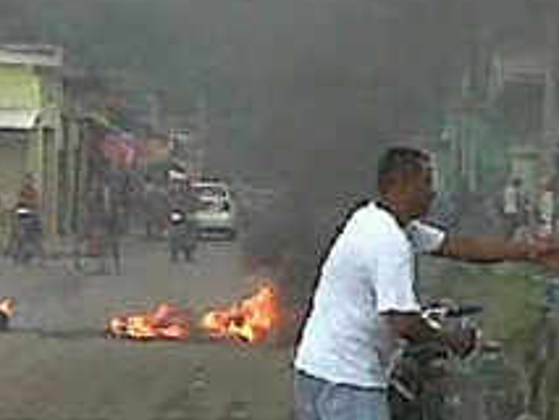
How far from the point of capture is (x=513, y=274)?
22040mm

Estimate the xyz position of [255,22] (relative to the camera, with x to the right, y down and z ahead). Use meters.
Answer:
(-0.22, -1.73, 21.38)

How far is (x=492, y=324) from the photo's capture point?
782 inches

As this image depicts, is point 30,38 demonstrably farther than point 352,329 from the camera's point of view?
Yes

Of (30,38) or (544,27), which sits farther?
(30,38)

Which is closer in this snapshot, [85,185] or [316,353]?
[316,353]

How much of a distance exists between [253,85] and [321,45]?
1273mm

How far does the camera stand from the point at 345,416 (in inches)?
287

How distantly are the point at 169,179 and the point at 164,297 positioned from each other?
24.5 m

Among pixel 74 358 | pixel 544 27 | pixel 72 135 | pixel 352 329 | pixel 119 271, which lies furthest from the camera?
pixel 72 135

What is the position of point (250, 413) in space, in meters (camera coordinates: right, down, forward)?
(-0.17, 1.20, 13.65)

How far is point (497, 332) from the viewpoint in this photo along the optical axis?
19.3m

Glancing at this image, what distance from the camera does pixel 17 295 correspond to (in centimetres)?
2770

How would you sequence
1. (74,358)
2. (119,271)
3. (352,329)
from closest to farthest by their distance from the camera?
(352,329) → (74,358) → (119,271)

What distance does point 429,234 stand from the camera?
769 cm

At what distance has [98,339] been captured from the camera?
19832 mm

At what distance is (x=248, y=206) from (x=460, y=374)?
809cm

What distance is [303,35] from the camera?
21443 millimetres

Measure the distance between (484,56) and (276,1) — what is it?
2.58 m

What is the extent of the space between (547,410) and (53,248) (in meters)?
31.8

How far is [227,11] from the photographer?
21230 millimetres

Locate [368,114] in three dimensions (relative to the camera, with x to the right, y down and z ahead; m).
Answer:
(0.85, -0.91, 21.97)

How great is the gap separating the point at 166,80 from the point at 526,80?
15.3 ft
